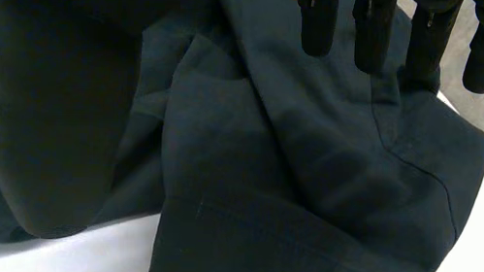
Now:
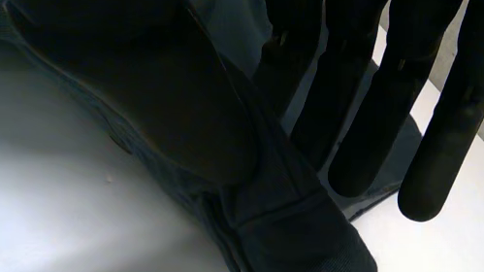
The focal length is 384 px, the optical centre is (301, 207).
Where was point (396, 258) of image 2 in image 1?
out of view
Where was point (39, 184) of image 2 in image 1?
out of view
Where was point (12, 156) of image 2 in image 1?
out of view
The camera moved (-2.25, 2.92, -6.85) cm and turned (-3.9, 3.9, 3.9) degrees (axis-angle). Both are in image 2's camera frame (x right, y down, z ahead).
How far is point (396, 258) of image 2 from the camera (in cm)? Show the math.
Same point in image 1: out of view, so can't triangulate
Estimated depth ~ 31.5 cm
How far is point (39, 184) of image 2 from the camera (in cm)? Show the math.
Same point in image 1: out of view, so can't triangulate
Estimated depth ~ 18.6 cm
